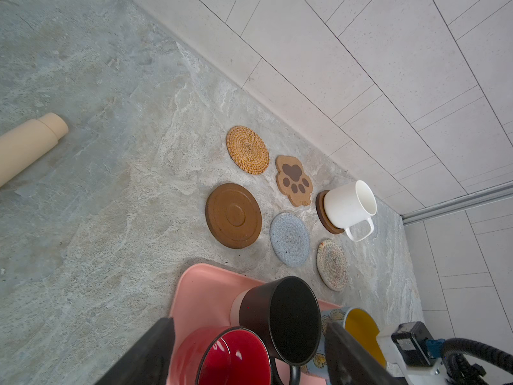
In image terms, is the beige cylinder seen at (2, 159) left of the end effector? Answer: Yes.
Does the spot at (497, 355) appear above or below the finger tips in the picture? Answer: Below.
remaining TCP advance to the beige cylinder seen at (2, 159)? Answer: Roughly 0.153 m.
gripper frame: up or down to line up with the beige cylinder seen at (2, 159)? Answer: Up.
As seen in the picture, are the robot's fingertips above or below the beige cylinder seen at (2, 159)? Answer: Below.
